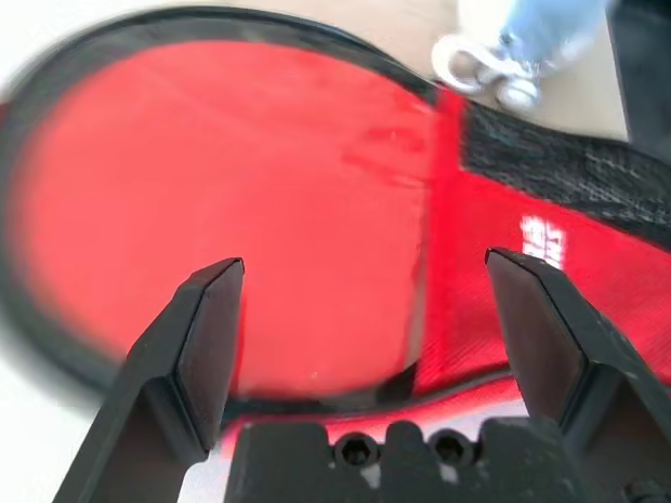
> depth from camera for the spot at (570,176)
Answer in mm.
224 millimetres.
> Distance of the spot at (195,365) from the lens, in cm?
8.4 centimetres.
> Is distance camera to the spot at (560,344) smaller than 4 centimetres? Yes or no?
No.
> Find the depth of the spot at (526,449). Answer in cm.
5.8 centimetres.
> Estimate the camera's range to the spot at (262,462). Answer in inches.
2.3 inches.
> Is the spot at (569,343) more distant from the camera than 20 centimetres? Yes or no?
No.
